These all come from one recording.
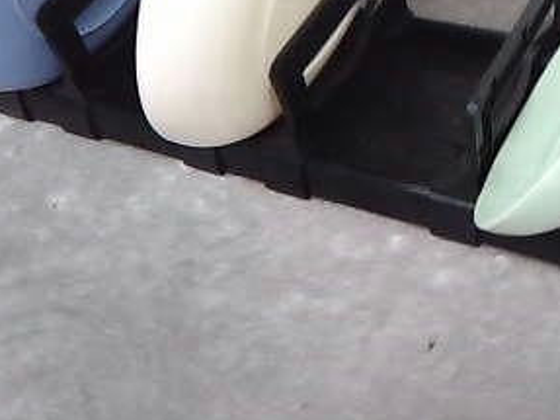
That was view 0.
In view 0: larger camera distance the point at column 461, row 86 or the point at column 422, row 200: the point at column 461, row 86
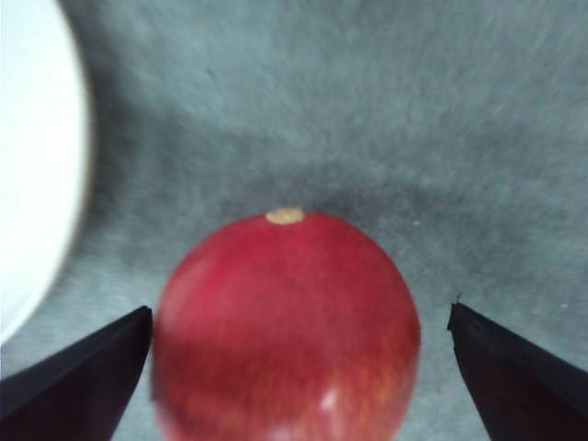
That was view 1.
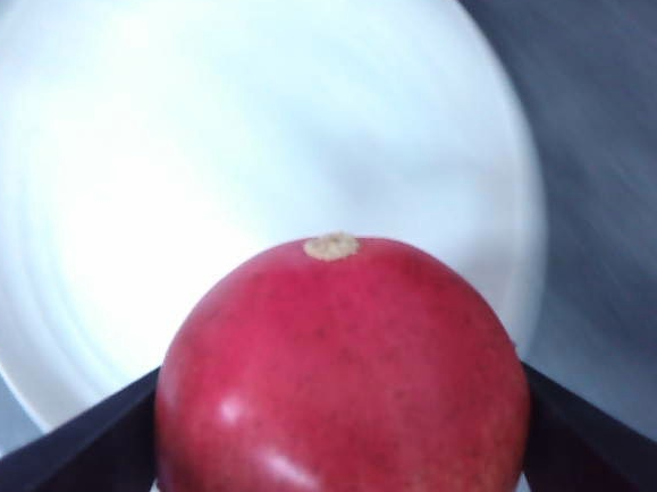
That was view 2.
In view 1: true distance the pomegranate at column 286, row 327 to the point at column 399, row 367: 3.1 centimetres
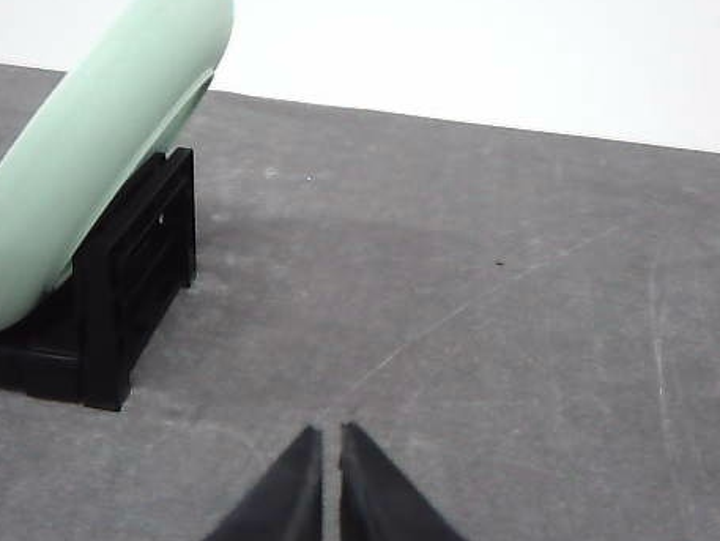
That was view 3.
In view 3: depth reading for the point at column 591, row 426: 33.3 centimetres
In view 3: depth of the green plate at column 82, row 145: 22.7 centimetres
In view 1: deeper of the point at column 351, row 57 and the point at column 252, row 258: the point at column 351, row 57
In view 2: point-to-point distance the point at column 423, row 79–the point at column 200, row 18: 8.4 centimetres
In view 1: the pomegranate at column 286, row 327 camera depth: 9.3 centimetres
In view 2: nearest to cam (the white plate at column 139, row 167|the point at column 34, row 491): the point at column 34, row 491
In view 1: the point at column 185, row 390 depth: 9.4 centimetres
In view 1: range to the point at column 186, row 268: 11.2 centimetres
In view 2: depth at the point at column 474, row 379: 8.5 centimetres
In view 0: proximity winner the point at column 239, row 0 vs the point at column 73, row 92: the point at column 239, row 0
